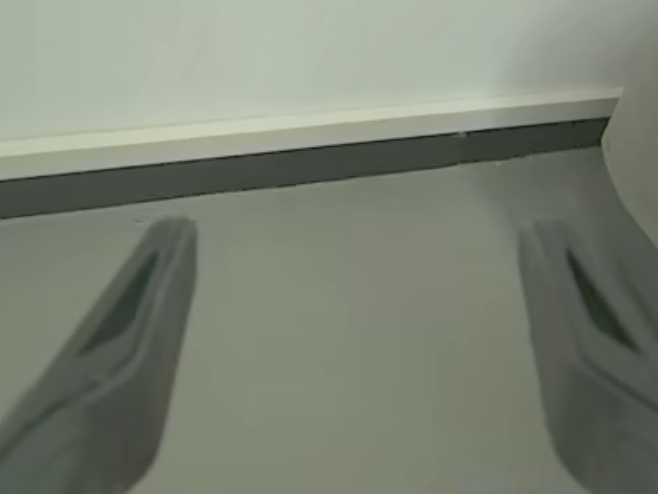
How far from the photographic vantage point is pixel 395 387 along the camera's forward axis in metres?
0.565

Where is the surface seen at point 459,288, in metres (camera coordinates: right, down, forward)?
(0.104, 0.033, 0.633)

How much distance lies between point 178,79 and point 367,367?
0.240 metres

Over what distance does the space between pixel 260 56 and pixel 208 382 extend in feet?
0.745

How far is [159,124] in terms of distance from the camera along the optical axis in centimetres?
57.9

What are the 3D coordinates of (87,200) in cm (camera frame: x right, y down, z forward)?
(-17.8, -3.5, 60.4)

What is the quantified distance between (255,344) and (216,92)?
0.180m

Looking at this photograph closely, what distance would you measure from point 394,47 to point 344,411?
267mm

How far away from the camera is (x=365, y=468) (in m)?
0.523

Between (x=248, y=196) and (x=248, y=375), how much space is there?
0.164 metres

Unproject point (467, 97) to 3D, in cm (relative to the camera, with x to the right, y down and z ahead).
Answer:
(11.6, -12.3, 65.9)

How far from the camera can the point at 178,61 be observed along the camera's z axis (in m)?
0.544

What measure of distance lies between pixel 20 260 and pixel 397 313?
0.274m

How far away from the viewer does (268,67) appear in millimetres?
574

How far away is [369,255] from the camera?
63.9 centimetres

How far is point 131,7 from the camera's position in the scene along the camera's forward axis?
1.654 ft

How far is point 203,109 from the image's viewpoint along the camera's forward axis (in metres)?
0.583

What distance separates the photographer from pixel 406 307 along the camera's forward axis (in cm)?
61.3
